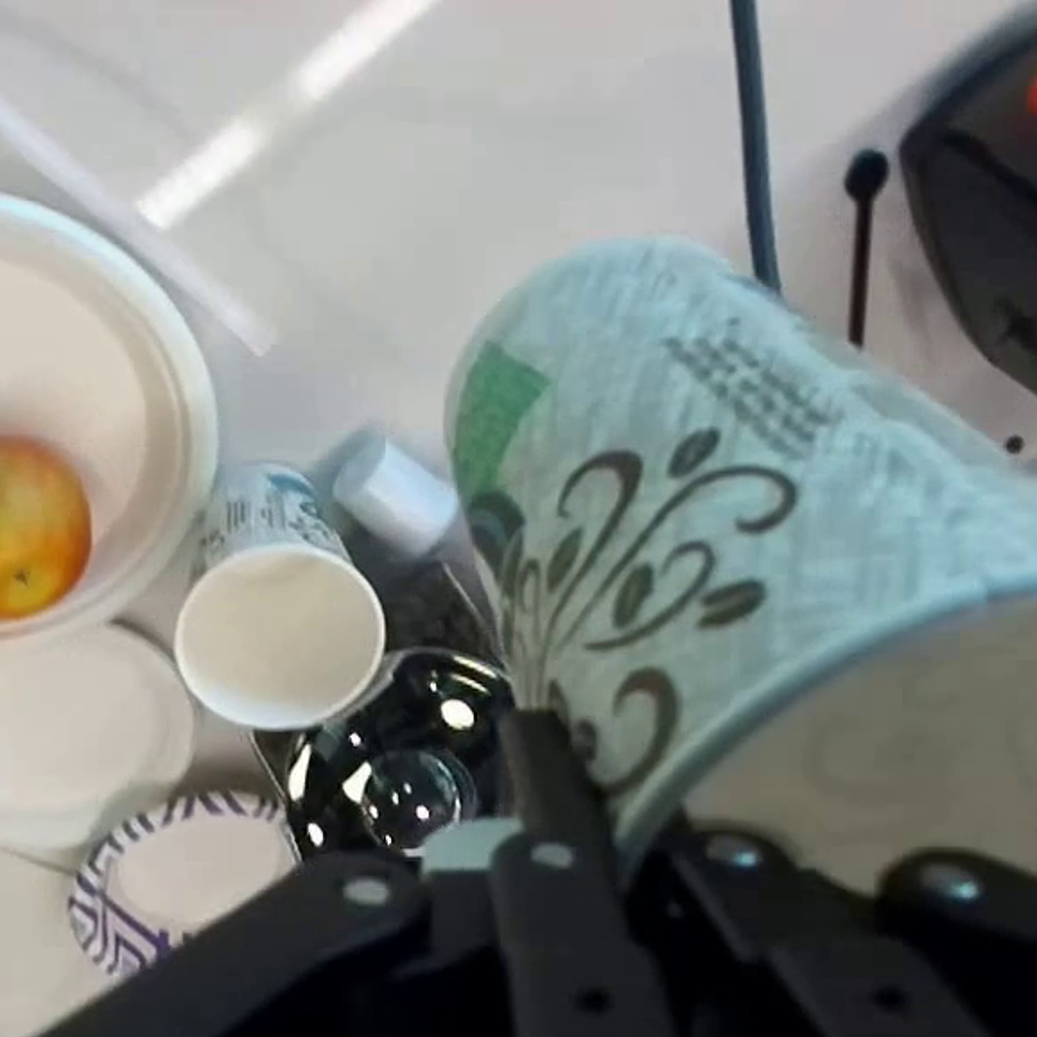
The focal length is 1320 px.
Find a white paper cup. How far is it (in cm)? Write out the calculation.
Pixel: (284, 612)
Endpoints: (195, 578), (385, 624)
Size in the image = √((385 - 195)² + (624 - 578)²) = 195 px
Real size ≈ 8.4 cm
Distance from the camera = focal length × real size / size in the image = 1320 × 8.4 / 195 = 56.9 cm
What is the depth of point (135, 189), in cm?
54.7
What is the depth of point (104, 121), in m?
0.528
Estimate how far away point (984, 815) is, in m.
0.183
